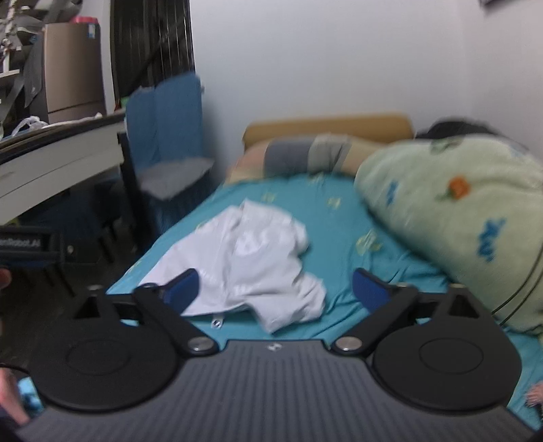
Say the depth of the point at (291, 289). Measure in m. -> 0.342 meters from the camera.
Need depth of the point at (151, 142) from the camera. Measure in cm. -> Looks like 140.6 centimeters.
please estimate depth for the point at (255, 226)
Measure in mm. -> I'd say 454 millimeters.
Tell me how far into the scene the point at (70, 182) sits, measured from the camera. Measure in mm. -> Maybe 651 millimeters.
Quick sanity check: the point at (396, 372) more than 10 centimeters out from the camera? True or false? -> False.
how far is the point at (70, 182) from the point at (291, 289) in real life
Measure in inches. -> approx 32.2 inches
